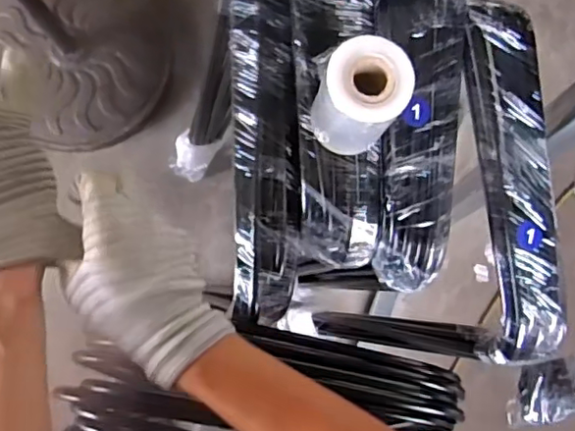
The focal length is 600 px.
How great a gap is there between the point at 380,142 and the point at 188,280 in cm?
21.6

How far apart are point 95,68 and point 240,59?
89.7cm

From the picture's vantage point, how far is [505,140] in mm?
516

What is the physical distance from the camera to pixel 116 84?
1.337 meters

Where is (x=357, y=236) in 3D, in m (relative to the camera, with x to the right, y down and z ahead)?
(0.062, 0.018, 0.516)

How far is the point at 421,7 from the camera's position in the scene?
51.6 centimetres

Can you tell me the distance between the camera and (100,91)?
133.6 cm

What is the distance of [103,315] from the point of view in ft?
1.195

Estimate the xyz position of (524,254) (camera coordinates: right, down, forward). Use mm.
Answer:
(203, 34, 498)

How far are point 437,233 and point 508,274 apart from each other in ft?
0.254

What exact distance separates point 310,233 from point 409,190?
92 mm

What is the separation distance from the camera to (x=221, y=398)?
35.6 centimetres

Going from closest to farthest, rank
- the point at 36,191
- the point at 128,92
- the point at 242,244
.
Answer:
the point at 36,191, the point at 242,244, the point at 128,92

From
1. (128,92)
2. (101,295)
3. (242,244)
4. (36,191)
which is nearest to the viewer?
(101,295)

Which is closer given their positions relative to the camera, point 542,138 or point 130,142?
point 542,138

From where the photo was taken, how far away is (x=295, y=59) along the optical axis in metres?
0.510

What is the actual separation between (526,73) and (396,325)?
1.634ft

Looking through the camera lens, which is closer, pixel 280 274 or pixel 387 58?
pixel 387 58

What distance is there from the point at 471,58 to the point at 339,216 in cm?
18.7

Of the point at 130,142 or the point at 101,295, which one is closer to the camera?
the point at 101,295

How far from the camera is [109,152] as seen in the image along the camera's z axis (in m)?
1.346

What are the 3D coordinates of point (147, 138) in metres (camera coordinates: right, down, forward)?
(-0.304, -0.169, 1.368)

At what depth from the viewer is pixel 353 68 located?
402 mm
